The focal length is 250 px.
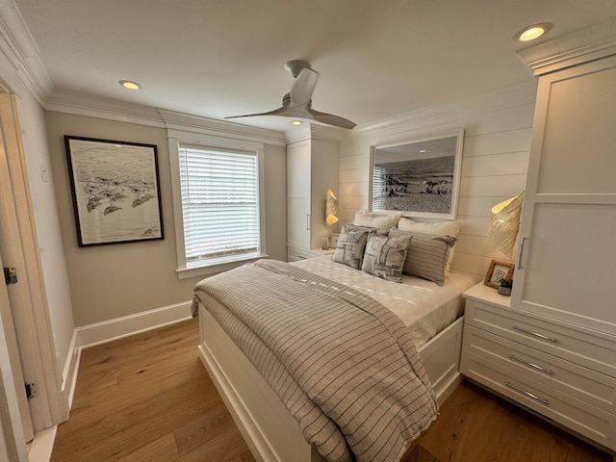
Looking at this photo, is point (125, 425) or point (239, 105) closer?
point (125, 425)

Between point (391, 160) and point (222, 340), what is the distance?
8.00 feet

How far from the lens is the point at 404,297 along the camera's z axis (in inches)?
70.0

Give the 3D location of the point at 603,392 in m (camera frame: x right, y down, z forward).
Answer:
(1.66, 0.91, 1.42)

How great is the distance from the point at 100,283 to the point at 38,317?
1.01 m

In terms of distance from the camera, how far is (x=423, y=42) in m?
1.40

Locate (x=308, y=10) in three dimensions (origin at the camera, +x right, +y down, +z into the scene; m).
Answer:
(0.00, -1.02, 1.17)

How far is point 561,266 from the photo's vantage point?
4.97ft

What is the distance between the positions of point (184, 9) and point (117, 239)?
84.0 inches

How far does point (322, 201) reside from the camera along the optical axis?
11.0 ft

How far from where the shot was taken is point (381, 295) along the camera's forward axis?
1825 mm

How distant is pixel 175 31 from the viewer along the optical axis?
1325 millimetres

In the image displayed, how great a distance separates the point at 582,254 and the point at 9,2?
309cm

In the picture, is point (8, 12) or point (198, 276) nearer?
point (8, 12)

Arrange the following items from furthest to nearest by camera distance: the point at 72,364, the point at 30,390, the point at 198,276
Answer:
the point at 198,276
the point at 72,364
the point at 30,390

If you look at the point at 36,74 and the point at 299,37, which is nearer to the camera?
the point at 299,37

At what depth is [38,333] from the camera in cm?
152

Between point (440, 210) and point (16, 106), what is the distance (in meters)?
3.14

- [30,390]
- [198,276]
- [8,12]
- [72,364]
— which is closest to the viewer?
[8,12]

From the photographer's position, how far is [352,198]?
332cm

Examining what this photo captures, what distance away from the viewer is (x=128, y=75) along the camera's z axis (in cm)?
182

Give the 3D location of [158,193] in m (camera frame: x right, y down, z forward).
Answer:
(-1.55, -0.38, 2.63)

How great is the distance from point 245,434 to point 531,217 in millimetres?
2213
